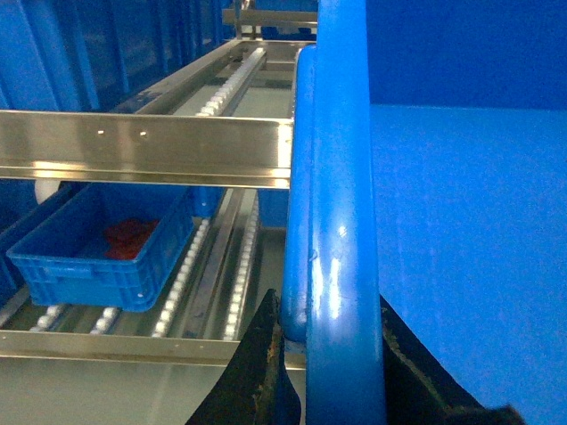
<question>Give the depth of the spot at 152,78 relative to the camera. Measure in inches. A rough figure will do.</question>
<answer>28 in</answer>
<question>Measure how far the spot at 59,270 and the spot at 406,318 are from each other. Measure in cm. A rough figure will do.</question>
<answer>88 cm</answer>
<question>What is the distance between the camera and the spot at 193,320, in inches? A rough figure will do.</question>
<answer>35 in</answer>
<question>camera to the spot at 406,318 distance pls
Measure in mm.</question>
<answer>234 mm</answer>
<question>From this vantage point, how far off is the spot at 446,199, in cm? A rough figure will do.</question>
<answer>25 cm</answer>
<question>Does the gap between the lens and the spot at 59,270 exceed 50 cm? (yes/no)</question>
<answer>yes</answer>
